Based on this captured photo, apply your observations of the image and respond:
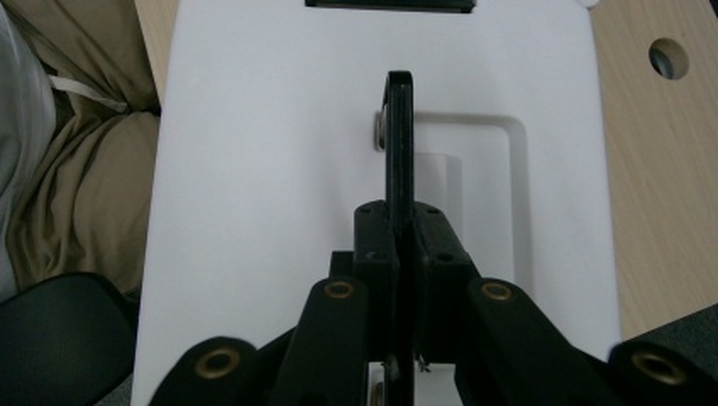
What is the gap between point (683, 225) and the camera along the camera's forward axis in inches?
14.31

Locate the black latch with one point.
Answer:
(390,5)

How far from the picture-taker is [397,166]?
9.5cm

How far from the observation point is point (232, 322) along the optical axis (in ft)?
0.372

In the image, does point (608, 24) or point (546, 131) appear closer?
point (546, 131)

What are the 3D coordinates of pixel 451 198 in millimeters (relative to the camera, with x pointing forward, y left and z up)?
(132, -33, 1)

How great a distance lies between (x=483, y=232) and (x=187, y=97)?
0.114m

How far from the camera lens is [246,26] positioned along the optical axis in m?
0.133

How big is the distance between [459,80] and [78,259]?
423mm

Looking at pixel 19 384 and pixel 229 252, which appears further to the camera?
pixel 19 384

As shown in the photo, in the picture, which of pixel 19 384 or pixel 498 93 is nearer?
pixel 498 93

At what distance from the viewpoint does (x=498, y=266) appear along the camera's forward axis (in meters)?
0.128

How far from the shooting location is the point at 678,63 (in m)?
0.407

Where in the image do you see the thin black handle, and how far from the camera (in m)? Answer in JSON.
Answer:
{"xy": [398, 142], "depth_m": 0.095}

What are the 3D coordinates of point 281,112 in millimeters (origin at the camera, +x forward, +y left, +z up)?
(129, 27, 32)

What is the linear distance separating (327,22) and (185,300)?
10.8 centimetres

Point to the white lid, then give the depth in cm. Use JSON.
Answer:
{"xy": [256, 170], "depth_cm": 12.5}

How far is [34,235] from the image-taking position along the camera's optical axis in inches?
14.50

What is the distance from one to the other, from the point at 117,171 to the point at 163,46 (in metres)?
0.151

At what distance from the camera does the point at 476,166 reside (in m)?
0.136
